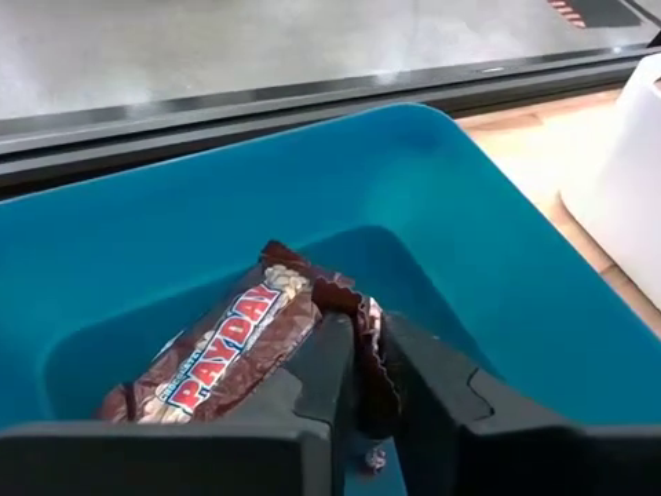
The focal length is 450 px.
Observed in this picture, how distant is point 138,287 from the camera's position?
0.178m

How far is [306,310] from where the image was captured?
17.3 centimetres

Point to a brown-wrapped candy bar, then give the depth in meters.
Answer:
(226, 350), 0.159 meters

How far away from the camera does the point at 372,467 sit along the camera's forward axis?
0.523 feet

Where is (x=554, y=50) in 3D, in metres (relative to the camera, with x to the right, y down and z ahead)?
(1.085, -0.959, 2.167)

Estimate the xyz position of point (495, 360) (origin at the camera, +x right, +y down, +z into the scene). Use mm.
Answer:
(72, 49, 195)

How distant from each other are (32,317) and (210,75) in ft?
5.430

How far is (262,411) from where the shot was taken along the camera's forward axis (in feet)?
0.197

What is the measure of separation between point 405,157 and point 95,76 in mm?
1661

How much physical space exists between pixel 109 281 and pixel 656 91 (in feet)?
0.805

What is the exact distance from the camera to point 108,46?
1.625 metres

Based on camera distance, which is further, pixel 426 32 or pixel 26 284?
pixel 426 32

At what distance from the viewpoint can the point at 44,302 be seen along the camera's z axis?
0.514ft

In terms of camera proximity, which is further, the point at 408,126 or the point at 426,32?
the point at 426,32

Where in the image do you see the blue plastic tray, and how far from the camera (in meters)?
(46, 288), 0.154 meters

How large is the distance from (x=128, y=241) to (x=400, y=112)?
11.6cm

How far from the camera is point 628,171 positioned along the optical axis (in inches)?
8.69

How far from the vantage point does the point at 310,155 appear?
0.177m

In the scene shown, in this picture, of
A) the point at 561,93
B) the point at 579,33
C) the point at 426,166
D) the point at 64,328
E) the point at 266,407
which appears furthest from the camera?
the point at 579,33
